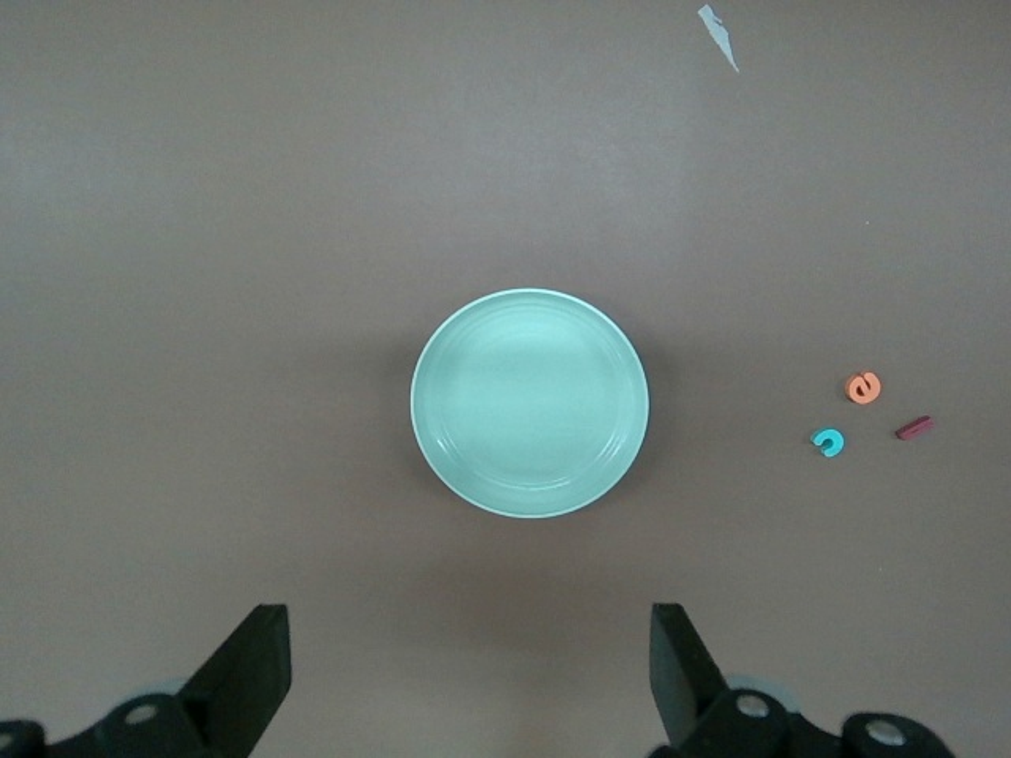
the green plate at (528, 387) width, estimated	19.7 cm
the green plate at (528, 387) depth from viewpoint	52.6 cm
